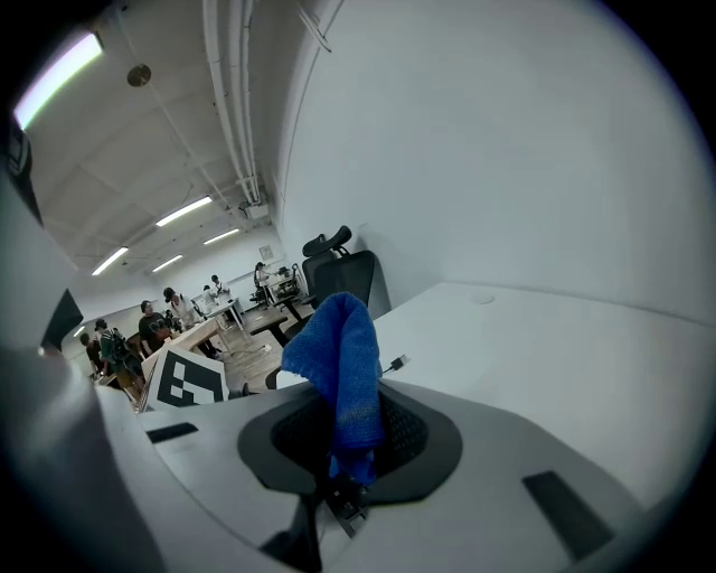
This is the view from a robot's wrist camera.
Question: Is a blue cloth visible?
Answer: yes

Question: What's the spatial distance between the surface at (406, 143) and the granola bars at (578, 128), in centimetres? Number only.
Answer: not visible

